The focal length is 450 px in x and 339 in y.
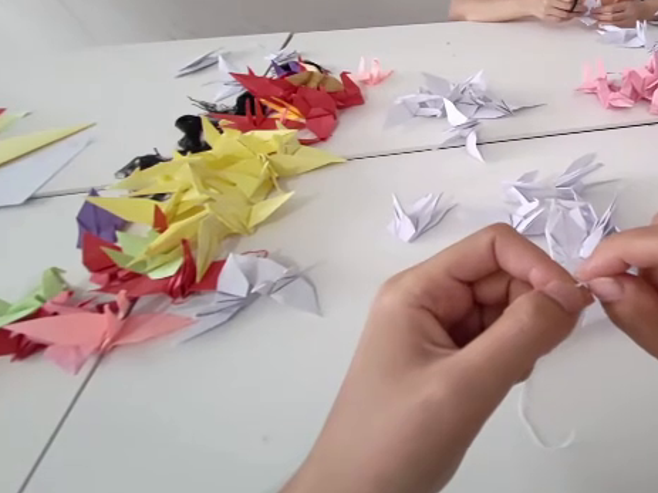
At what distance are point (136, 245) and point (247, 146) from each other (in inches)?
6.73

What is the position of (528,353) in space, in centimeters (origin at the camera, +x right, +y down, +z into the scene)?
(5.6, 4.4, 14.0)

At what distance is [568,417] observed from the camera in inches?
12.88

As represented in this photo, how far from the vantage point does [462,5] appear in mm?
924

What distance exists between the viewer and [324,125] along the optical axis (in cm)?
66.9

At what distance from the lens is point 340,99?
2.226 feet

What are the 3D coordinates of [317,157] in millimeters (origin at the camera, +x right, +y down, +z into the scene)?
(-23, -146, 627)

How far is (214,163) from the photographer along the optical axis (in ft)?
1.969

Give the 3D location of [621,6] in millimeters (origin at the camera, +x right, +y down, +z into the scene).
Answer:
(541, -631, 679)

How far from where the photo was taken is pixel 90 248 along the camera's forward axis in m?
0.574

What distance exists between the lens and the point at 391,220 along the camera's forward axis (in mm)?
505

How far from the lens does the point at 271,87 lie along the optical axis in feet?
2.207

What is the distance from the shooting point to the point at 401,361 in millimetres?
165

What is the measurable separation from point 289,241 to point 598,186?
0.338 m
